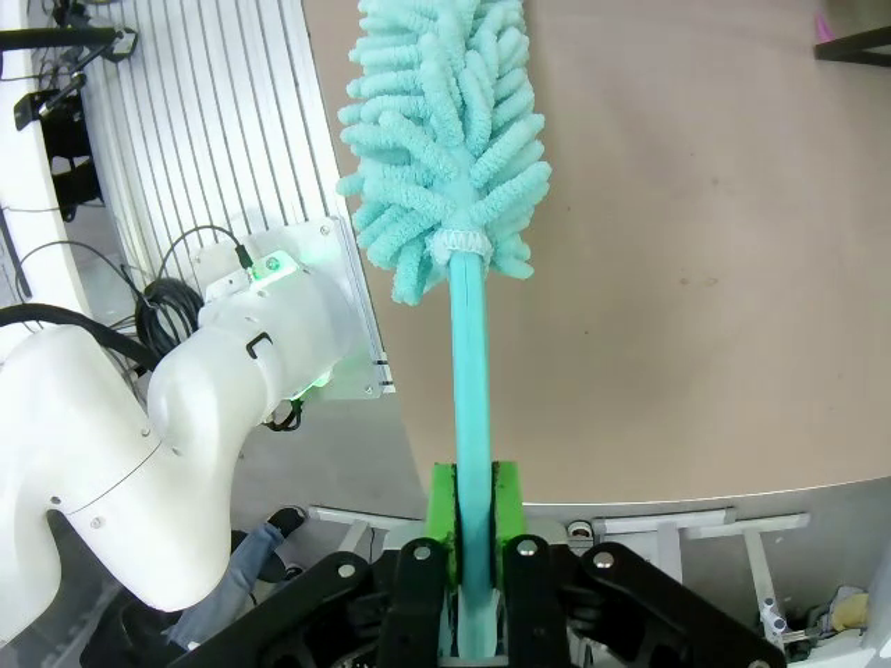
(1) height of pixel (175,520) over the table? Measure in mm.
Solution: Relative to the table, the height of pixel (175,520) is 212 mm.
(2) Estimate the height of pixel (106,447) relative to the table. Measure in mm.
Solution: Measured up from the table, pixel (106,447) is at 224 mm.
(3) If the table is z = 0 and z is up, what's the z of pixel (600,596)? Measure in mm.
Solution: Relative to the table, the height of pixel (600,596) is 320 mm.
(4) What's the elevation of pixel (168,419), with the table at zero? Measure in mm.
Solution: Pixel (168,419) is 145 mm above the table.
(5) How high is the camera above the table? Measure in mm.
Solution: The camera is 386 mm above the table.
